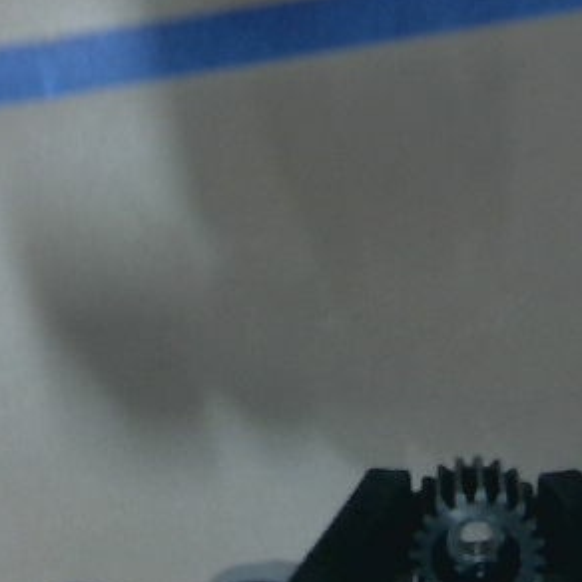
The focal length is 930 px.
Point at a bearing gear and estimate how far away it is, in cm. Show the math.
Pixel: (477, 543)
Endpoints: (415, 536), (537, 536)
Size in pixels = 537 − 415 = 122 px
Physical size ≈ 1.8 cm
Distance from the camera = focal length × physical size / size in pixels = 930 × 1.8 / 122 = 13.7 cm
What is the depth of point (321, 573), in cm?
11.4
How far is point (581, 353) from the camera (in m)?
0.18
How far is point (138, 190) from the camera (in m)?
0.17
